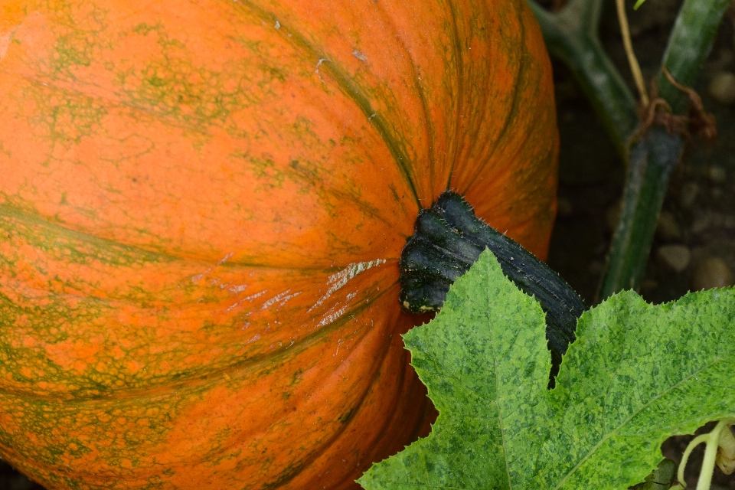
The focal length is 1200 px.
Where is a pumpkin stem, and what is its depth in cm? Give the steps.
Location: (461, 250)
Edges: (410, 236), (582, 311)
Size in the image = √((582 - 410)² + (311 - 236)²) = 188 px
Real size ≈ 9.5 cm
Depth = focal length · real size / size in the image = 1200 · 9.5 / 188 = 60.6 cm
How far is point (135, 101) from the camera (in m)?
0.547
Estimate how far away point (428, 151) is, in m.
0.607
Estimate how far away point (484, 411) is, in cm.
56.5
